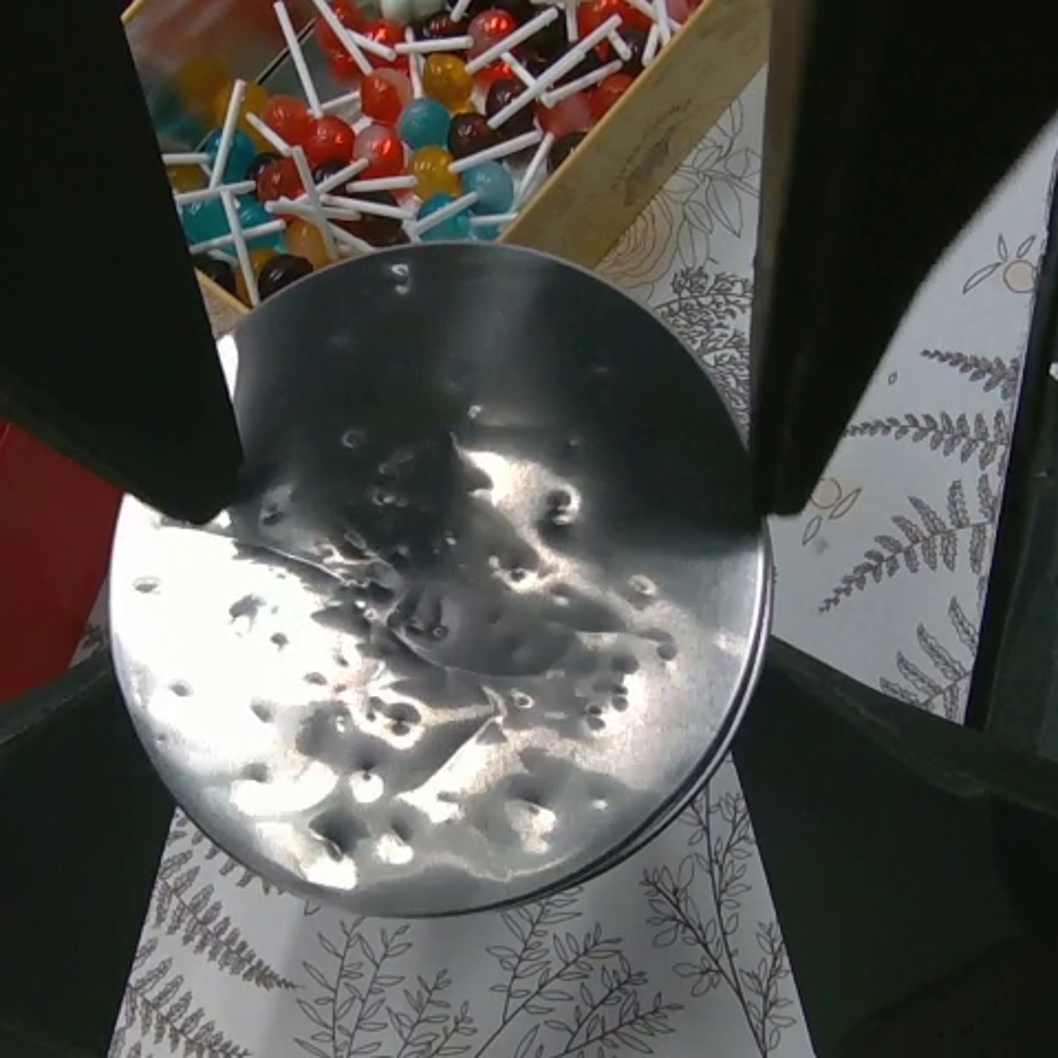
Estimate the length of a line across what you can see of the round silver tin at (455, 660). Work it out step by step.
Physical span: about 8.0 cm
Endpoints: (356, 261), (515, 901)
Apparent span = sqrt((515 - 356)^2 + (901 - 261)^2) = 659 px
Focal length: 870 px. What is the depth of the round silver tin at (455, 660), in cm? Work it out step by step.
Distance from the camera = focal length * physical span / apparent span = 870 * 8.0 / 659 = 10.6 cm
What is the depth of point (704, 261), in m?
0.221
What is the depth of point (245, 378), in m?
0.112
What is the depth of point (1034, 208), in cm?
21.2
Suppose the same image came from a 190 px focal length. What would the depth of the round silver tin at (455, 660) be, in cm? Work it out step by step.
Distance from the camera = focal length * physical span / apparent span = 190 * 8.0 / 659 = 2.3 cm
